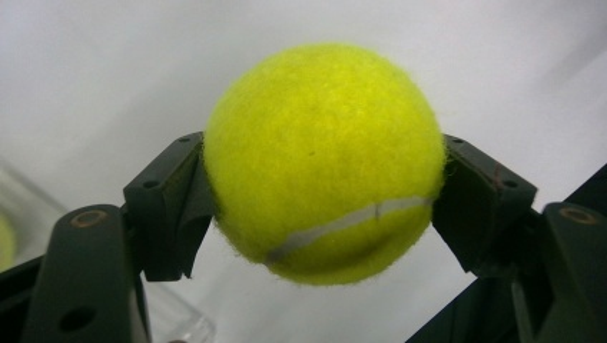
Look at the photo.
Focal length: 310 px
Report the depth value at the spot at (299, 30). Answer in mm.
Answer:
Looks like 184 mm.
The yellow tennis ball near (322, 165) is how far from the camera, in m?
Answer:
The yellow tennis ball near (322, 165) sits about 0.062 m away.
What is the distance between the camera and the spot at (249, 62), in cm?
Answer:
18.4 cm, roughly.
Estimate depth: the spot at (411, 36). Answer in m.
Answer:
The spot at (411, 36) sits about 0.194 m away.
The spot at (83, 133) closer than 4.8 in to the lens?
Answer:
no
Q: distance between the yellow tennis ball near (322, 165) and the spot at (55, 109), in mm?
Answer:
Roughly 185 mm in a straight line.
